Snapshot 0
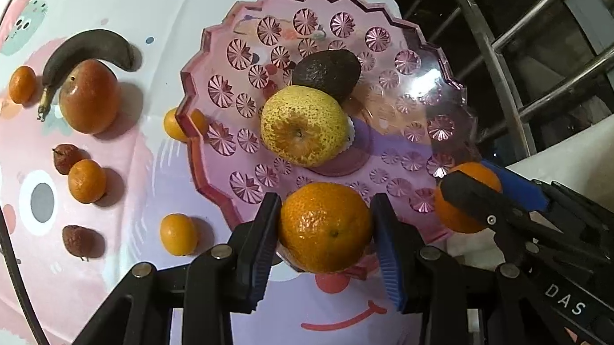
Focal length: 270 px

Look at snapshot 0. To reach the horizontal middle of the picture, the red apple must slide right.
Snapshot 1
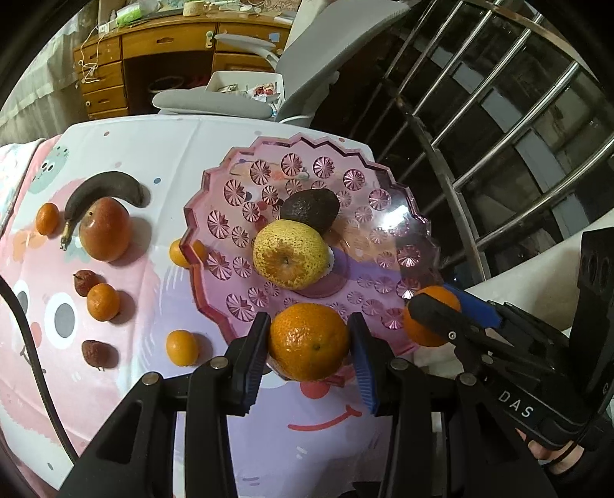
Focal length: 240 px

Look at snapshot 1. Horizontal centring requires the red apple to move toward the right.
